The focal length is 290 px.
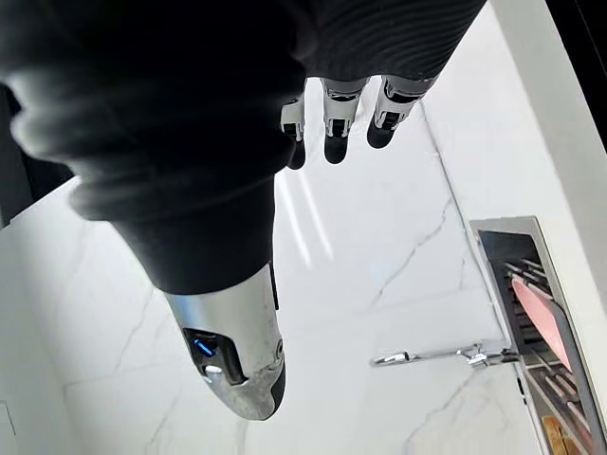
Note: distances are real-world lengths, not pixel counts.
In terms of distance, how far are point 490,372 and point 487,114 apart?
69.5 centimetres

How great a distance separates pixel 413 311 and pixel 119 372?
109.9 centimetres

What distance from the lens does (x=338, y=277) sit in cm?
84.3

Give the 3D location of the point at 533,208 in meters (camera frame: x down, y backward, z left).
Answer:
(-0.028, -0.261, -0.218)

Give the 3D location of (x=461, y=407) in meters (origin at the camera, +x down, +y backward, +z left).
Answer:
(0.433, -0.735, -0.427)

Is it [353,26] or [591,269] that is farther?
[591,269]

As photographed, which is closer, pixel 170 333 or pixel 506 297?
pixel 506 297

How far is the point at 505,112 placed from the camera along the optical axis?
0.231 metres

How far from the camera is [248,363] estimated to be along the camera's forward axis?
7.4 centimetres

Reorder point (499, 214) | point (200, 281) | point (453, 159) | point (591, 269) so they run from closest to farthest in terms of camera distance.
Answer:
point (200, 281) → point (591, 269) → point (499, 214) → point (453, 159)

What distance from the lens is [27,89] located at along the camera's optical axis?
4.4 centimetres

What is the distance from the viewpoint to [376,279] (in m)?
0.807

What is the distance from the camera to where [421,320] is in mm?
767

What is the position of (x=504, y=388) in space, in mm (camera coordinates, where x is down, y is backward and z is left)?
(366, -699, -511)

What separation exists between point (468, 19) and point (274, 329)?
0.321 feet

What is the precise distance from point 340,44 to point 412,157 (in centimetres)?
76.4

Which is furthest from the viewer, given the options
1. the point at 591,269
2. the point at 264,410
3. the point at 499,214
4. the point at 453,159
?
the point at 453,159

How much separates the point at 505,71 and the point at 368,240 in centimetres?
60.3

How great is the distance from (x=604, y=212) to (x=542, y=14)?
0.160 metres

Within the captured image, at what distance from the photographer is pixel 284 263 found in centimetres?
90.1

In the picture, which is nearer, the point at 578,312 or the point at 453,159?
the point at 578,312

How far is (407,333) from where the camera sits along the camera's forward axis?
77.9cm

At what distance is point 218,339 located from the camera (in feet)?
0.226
